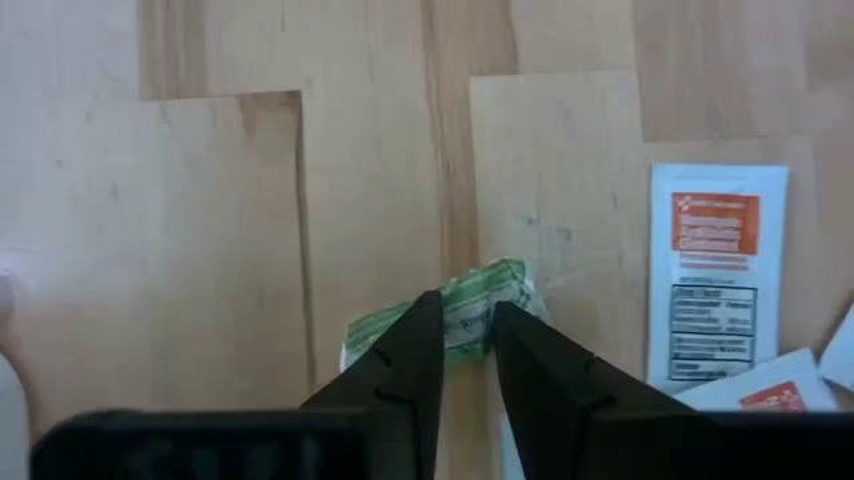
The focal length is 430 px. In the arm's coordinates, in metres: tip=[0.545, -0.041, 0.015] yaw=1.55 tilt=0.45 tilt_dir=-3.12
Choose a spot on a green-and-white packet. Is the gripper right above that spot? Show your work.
Green-and-white packet: at (497, 284)
Where the gripper would land: (470, 317)
Gap right in the image ≈ 0.005 m
Gap up in the image ≈ 0.008 m
Image right, in the arm's axes = (cos(yaw), sin(yaw)) = (cos(1.55), sin(1.55)) = (0.021, 1.000)
Image up, in the arm's axes = (-sin(yaw), cos(yaw)) = (-1.000, 0.021)
Move = gap right * image right + gap up * image up = 0.005 * (0.021, 1.000) + 0.008 * (-1.000, 0.021) = (-0.008, 0.005) m
New position = tip + move = (0.545, -0.041) + (-0.008, 0.005) = (0.537, -0.036) m
Distance to move = sqrt((-0.008)^2 + 0.005^2) = 0.009 m
Lined up (within 0.02 m)? 0.009 < 0.02, so yes
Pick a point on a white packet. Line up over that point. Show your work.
White packet: at (718, 202)
Where the gripper would land: (470, 317)
Gap right in the image ≈ 0.055 m
Gap up in the image ≈ 0.026 m
Image right, in the arm's axes = (cos(yaw), sin(yaw)) = (cos(1.55), sin(1.55)) = (0.021, 1.000)
Image up, in the arm's axes = (-sin(yaw), cos(yaw)) = (-1.000, 0.021)
Move = gap right * image right + gap up * image up = 0.055 * (0.021, 1.000) + 0.026 * (-1.000, 0.021) = (-0.025, 0.056) m
New position = tip + move = (0.545, -0.041) + (-0.025, 0.056) = (0.520, 0.015) m
Distance to move = sqrt((-0.025)^2 + 0.056^2) = 0.061 m
Lined up to begin with (within 0.02 m)? 0.061 >= 0.02, so no
